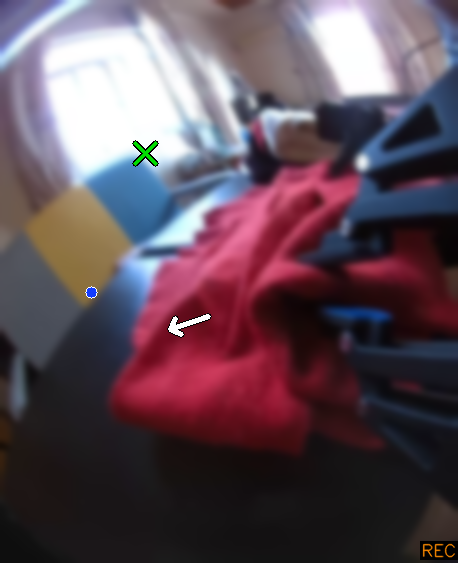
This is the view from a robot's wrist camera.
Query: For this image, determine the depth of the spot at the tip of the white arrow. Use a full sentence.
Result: The depth of the spot at the tip of the white arrow is 6.1 inches.
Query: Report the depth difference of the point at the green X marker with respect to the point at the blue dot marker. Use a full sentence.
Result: Measured from the camera, the point at the green X marker sits behind the point at the blue dot marker by 17.2 inches.
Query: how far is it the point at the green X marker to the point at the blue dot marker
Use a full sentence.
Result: The actual distance between the point at the green X marker and the point at the blue dot marker is close to 40.6 inches.
